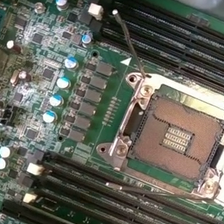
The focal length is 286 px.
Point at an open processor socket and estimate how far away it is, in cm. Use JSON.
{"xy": [176, 134], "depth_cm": 21.1}
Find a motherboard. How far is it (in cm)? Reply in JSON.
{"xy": [53, 79], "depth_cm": 21.1}
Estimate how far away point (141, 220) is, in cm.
21.3
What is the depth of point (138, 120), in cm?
21.1
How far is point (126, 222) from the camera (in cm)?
21.5
